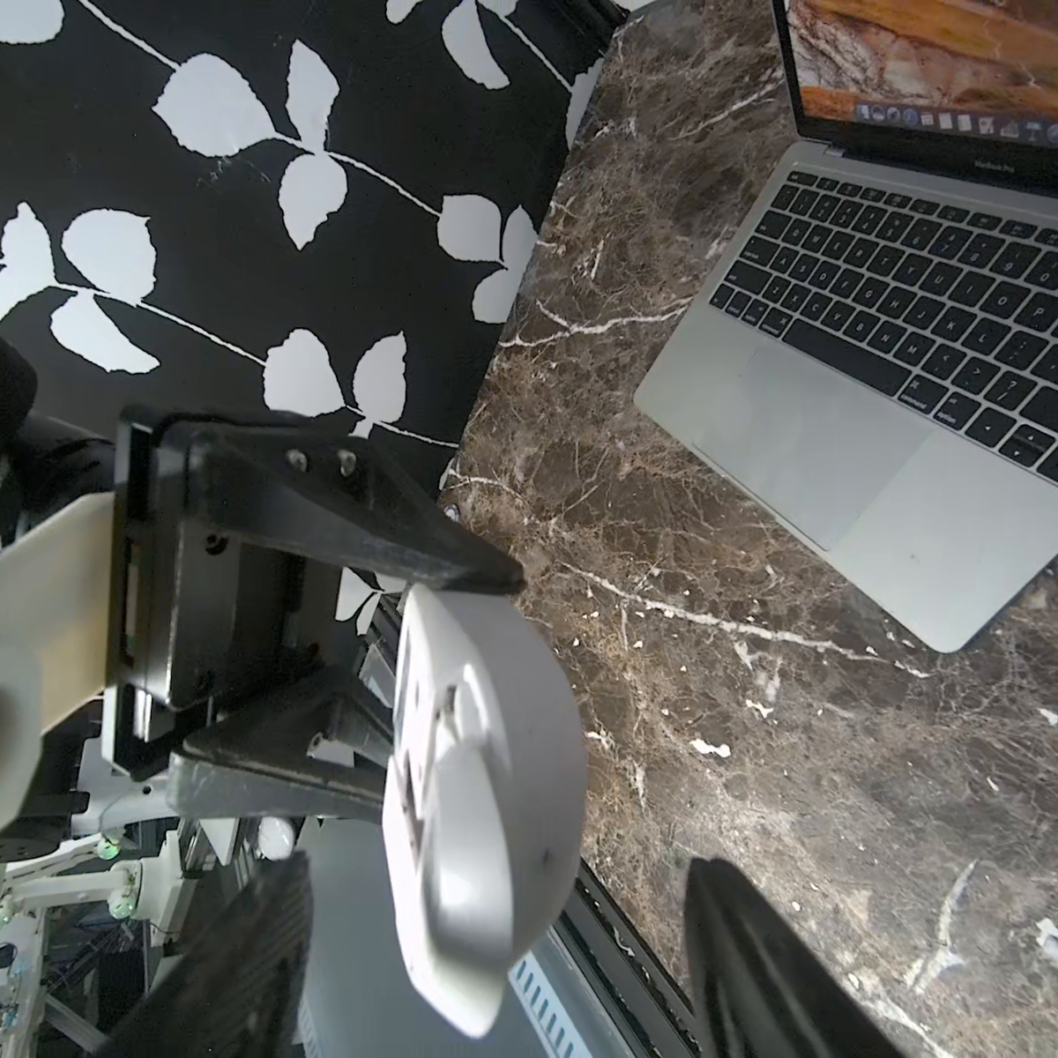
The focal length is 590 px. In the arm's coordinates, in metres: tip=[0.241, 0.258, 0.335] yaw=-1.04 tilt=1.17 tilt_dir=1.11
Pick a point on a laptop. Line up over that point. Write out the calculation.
Laptop: pixel (1039, 233)
Going straight down, the gripper lands at: (1040, 848)
Gap right in the image ≈ 0.083 m
Gap up in the image ≈ 0.280 m
Image right, in the arm's axes = (cos(yaw), sin(yaw)) = (cos(-1.04), sin(-1.04)) = (0.506, -0.862)
Image up, in the arm's axes = (-sin(yaw), cos(yaw)) = (0.862, 0.506)
Move = gap right × image right + gap up × image up = 0.083 × (0.506, -0.862) + 0.280 × (0.862, 0.506) = (0.283, 0.070) m
Target = tip + move = (0.241, 0.258) + (0.283, 0.070) = (0.524, 0.328) m
Distance to move = √(0.283² + 0.070²) = 0.292 m
Already lined up (within 0.02 m)? 0.292 ≥ 0.02, so no
